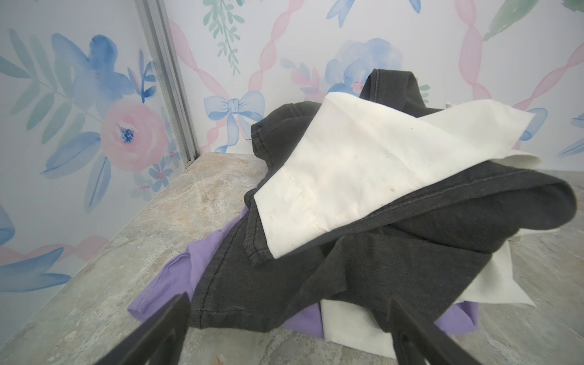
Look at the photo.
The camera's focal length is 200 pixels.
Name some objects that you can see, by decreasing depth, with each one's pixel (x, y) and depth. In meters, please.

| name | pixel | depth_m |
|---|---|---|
| purple cloth | [182, 274] | 0.222 |
| white cloth | [356, 156] | 0.196 |
| black denim pants | [424, 247] | 0.164 |

